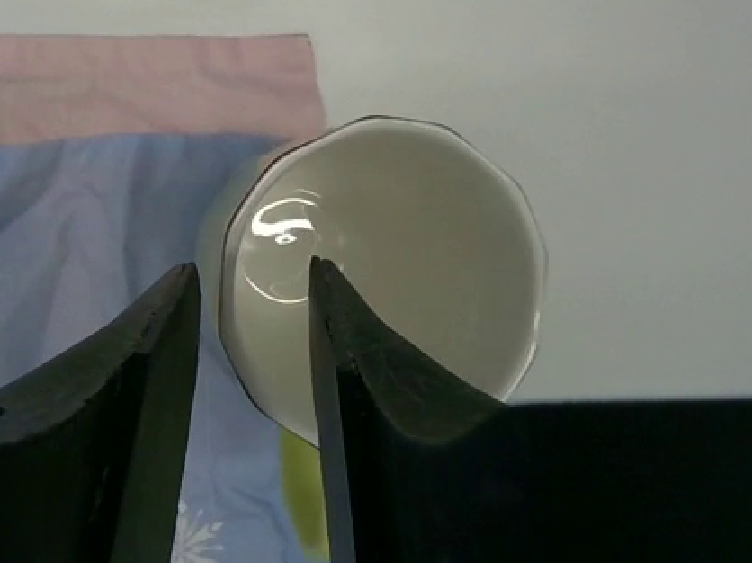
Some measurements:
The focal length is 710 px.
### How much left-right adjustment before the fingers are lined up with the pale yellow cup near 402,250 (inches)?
1.8 inches right

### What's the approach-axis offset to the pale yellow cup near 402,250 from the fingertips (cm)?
~5.4 centimeters

